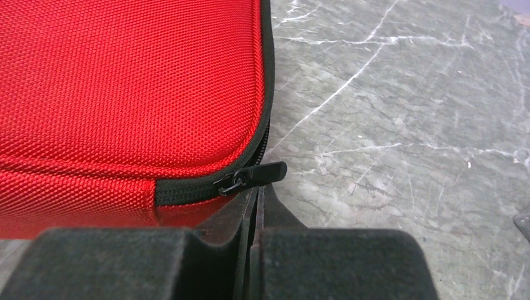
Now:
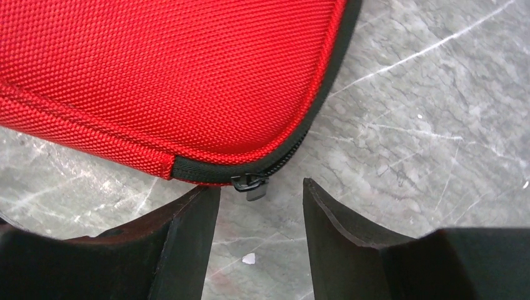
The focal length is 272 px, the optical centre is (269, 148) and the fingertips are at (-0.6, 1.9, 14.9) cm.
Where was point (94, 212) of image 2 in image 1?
out of view
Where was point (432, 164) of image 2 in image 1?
[389, 170]
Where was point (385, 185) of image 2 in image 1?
[360, 200]
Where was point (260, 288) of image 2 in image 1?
out of view
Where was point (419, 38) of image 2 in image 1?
[331, 83]
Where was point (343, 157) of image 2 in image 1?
[313, 187]
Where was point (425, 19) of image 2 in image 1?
[329, 70]
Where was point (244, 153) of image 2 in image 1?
[220, 160]
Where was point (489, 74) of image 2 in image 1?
[393, 94]
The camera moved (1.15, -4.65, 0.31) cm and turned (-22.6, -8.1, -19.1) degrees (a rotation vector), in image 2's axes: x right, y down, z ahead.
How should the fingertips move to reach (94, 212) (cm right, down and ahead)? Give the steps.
Same point in image 1: out of view, so can't triangulate
Depth by eye ≈ 17.9 cm
Right of the camera ≈ -11.7 cm
Down from the camera ≈ 4.3 cm
From the fingertips = (right, down, depth) − fingertips = (-11.7, 4.3, 17.9) − (-0.6, 1.9, 14.9) = (-11.1, 2.4, 3.0) cm
Would closing now pinch that exact spot? no
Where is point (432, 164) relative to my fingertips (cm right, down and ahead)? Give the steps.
Same point in image 1: (389, 170)
Lens distortion: small
Corrected for the turn = (389, 170) rotated by (22.6, 8.1, 19.1) degrees = (444, 109)
Shift in y = 109 − 164 = -55 px
Pixels from centre = 109 − 148 = -39 px
Depth = (focal length × move down − pixels from centre × move ahead) / shift = (272 × (-4.65) − (-39) × 0.31) / (-55) = (-1264.8 − (-12.09)) / (-55) = -1252.71 / (-55) = 22.8 cm
Right of the camera = (x − centre x) × depth / focal length = (432 − 269) × 22.8 / 272 = 13.7 cm
Down from the camera = (y − centre y) × depth / focal length = (164 − 148) × 22.8 / 272 = 1.3 cm
From the fingertips = (right, down, depth) − fingertips = (13.7, 1.3, 22.8) − (-0.6, 1.9, 14.9) = (14.3, -0.6, 7.9) cm
Would closing now pinch that exact spot? no
